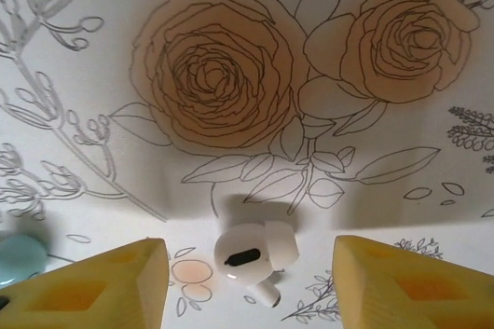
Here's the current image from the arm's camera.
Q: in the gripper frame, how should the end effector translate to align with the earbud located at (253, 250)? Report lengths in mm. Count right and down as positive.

[1, -2]

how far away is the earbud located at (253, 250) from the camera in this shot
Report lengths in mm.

91

